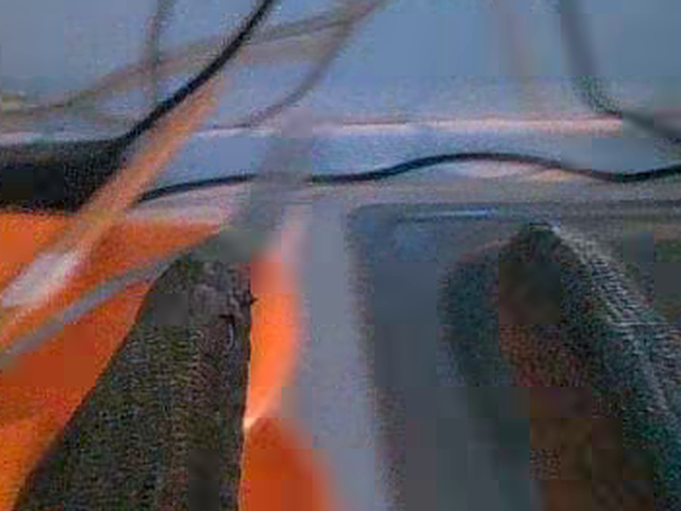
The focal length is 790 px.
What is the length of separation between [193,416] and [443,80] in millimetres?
461

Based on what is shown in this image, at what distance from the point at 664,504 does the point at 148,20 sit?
0.46 meters

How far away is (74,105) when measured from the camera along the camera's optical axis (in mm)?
489

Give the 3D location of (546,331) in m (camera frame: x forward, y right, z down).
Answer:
(0.087, 0.022, 0.008)

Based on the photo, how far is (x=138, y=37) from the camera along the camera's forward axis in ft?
1.55

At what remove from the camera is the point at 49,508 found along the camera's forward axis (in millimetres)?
63

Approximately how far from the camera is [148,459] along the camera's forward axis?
6.6 centimetres

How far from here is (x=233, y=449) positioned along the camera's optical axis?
81 millimetres

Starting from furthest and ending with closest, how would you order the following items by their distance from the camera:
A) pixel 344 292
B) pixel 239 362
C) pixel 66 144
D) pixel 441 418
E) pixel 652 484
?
pixel 66 144
pixel 344 292
pixel 441 418
pixel 239 362
pixel 652 484

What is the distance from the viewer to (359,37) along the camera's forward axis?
487mm

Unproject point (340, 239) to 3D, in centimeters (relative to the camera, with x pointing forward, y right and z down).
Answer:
(42.8, -0.1, -0.8)

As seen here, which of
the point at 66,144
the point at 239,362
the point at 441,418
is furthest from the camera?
the point at 66,144

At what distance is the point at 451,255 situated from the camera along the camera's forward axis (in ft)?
1.35

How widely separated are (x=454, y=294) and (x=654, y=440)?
30.7 cm

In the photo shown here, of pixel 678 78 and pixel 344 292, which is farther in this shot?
pixel 678 78

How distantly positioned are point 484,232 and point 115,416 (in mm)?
380

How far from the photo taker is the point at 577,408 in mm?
77

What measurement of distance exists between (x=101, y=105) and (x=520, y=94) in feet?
0.88

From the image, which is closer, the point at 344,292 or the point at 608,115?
the point at 344,292

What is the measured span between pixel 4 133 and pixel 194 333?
1.529 feet

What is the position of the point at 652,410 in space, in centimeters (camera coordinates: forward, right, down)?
(6.7, 2.6, 1.3)

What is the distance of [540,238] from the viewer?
96mm

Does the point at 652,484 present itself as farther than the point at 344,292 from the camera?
No
